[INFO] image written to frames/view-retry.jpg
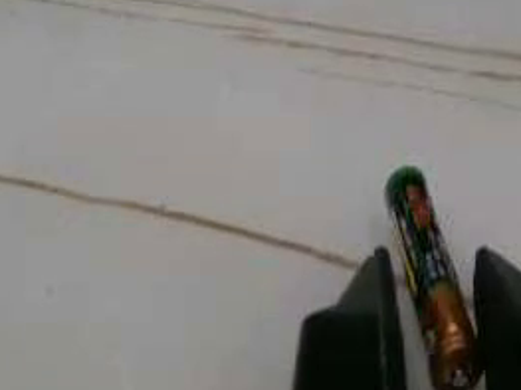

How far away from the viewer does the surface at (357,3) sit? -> Maybe 19.5 cm.
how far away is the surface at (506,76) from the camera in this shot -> Roughly 16.4 cm from the viewpoint.
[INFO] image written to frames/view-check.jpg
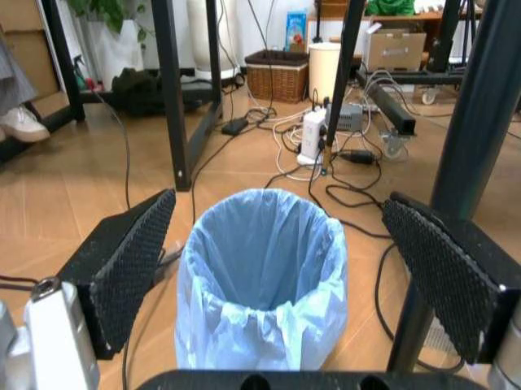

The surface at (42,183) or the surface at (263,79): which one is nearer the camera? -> The surface at (42,183) is in front.
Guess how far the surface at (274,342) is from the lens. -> About 28.6 cm.
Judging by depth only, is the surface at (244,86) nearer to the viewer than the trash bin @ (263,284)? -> Nope.
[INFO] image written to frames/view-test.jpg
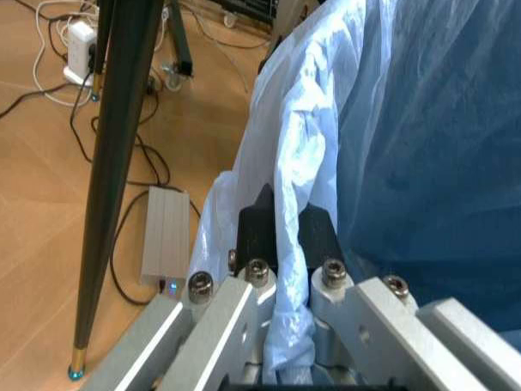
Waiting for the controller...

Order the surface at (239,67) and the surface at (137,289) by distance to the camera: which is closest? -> That's the surface at (137,289).
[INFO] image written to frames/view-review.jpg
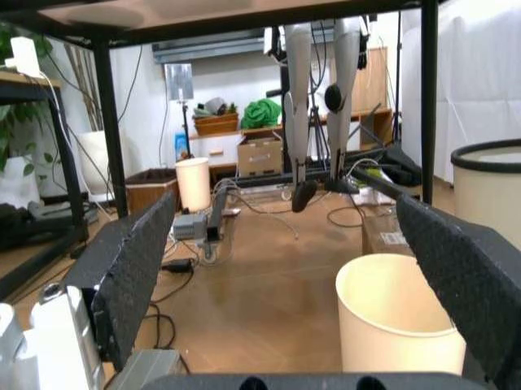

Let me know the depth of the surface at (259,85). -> It's 252.0 cm away.
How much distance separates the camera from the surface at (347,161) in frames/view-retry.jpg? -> Approximately 15.1 cm.
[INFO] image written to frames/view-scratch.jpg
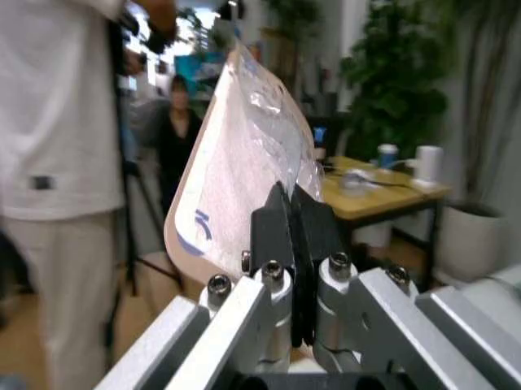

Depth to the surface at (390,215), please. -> The surface at (390,215) sits about 121.0 cm away.
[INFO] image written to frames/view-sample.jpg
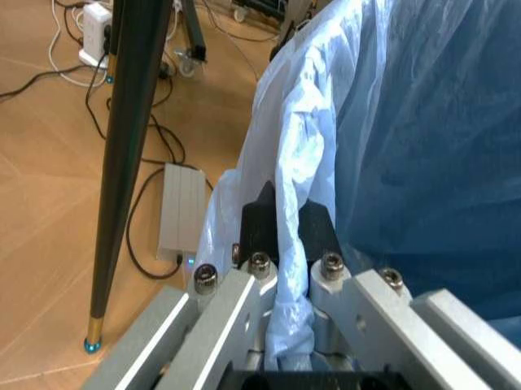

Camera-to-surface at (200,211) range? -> 80.8 cm, roughly.
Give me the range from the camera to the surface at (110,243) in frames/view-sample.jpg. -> Roughly 40.8 cm from the viewpoint.
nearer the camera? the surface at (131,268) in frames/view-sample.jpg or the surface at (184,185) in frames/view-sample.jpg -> Going with the surface at (131,268) in frames/view-sample.jpg.
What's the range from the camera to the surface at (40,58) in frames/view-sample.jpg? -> About 91.9 cm.
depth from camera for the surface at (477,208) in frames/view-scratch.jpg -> That's 202.3 cm.
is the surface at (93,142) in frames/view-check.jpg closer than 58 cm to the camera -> Nope.
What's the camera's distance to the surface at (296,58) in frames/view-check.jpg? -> About 192.3 cm.
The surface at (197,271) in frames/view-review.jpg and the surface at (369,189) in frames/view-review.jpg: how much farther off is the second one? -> Around 45.8 cm, I think.
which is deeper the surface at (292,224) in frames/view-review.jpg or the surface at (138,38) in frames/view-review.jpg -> the surface at (292,224) in frames/view-review.jpg
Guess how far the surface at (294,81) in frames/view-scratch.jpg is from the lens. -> Roughly 353.5 cm.
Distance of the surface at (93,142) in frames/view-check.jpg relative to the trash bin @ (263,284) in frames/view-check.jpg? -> Close to 127.8 cm.
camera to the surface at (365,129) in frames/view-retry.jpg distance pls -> It's about 15.8 cm away.
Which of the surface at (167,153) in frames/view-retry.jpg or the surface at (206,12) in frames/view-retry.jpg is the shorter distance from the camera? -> The surface at (167,153) in frames/view-retry.jpg is the nearer one.
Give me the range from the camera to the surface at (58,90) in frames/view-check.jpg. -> About 221.9 cm from the camera.
